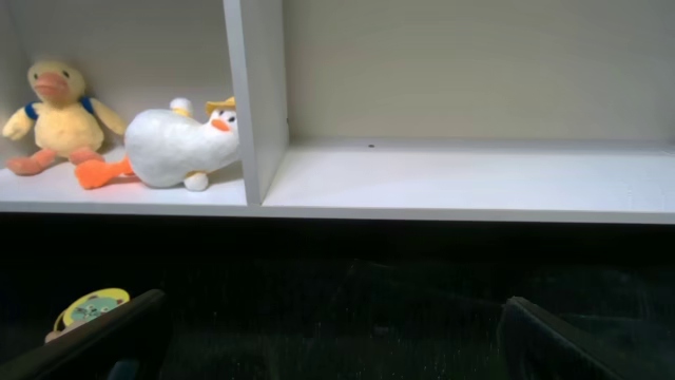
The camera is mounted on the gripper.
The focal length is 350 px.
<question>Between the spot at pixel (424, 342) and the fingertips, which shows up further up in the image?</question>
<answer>the fingertips</answer>
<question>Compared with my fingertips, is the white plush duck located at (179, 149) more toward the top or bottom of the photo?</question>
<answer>top</answer>
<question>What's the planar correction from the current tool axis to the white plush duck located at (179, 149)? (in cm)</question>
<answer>14.7 to the left / 4.0 down</answer>
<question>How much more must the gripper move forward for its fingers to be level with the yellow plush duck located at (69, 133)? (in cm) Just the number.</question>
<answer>28.8</answer>
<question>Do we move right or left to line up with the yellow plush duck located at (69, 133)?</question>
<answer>left</answer>
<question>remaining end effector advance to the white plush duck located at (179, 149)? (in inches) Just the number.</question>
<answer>8.7</answer>
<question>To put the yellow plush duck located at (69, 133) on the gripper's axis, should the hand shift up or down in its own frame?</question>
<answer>down</answer>
